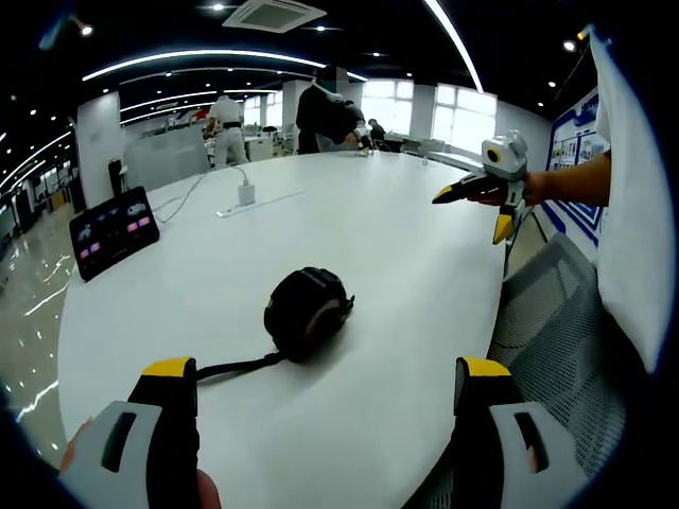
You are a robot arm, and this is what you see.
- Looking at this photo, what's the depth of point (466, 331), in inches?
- 10.1 in
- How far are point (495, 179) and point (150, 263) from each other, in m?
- 0.650 m
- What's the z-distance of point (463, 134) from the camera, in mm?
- 4185 mm
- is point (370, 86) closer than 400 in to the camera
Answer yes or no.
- Yes
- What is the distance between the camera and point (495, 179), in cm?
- 28.9 cm
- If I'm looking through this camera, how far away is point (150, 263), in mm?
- 331 mm
